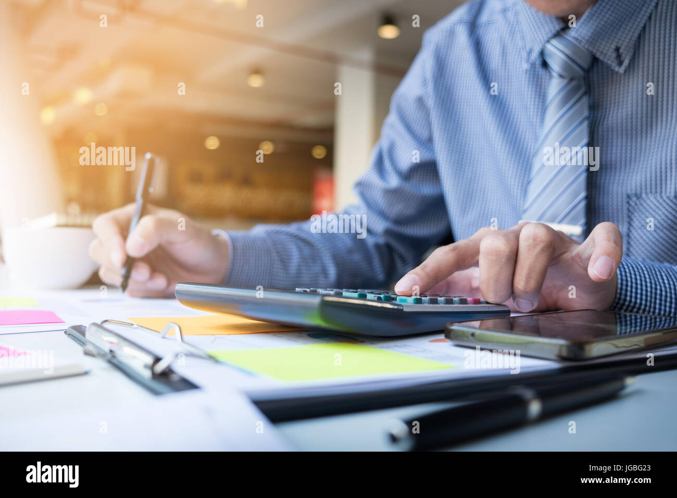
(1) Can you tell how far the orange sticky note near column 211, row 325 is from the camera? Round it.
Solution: 51 centimeters
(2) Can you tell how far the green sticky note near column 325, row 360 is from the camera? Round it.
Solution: 39 centimeters
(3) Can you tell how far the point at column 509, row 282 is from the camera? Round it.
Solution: 53 centimeters
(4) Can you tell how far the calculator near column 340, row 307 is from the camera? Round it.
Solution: 42 centimeters
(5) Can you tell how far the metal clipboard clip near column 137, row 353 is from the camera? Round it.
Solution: 36 centimeters
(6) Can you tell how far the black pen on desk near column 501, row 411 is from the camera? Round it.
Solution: 32 centimeters
